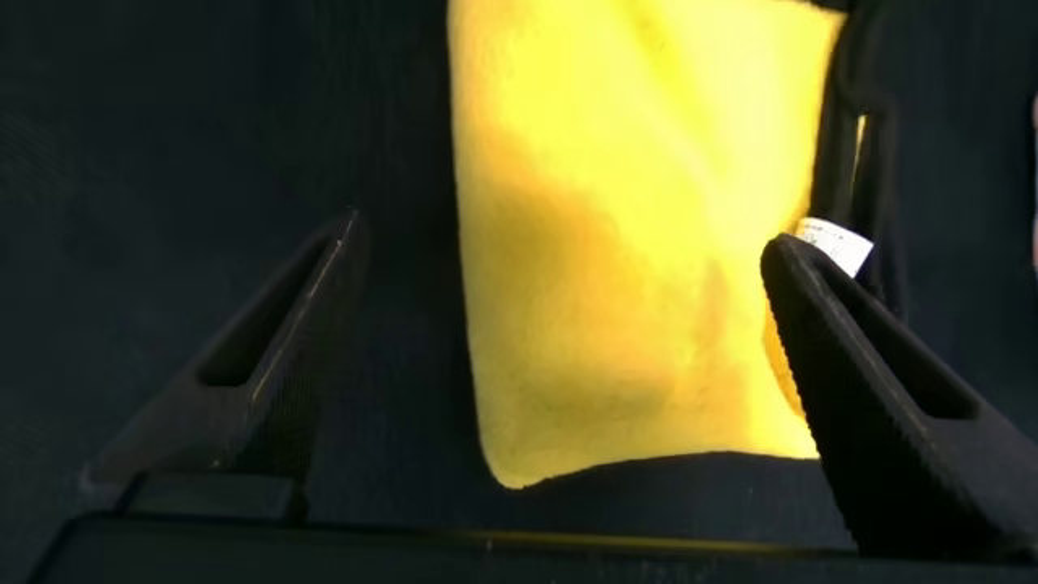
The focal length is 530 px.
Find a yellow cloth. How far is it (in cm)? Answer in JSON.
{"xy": [639, 103], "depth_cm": 14.9}
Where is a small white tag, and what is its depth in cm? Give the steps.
Location: (845, 245)
Edge pixels: (801, 219), (863, 260)
Size in pixels = sqrt((863 - 801)**2 + (260 - 219)**2) = 74 px
True size ~ 2.2 cm
Distance = focal length * true size / size in pixels = 530 * 2.2 / 74 = 15.8 cm
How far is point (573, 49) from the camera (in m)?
0.145
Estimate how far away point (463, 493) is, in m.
0.173
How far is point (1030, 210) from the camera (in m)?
0.301
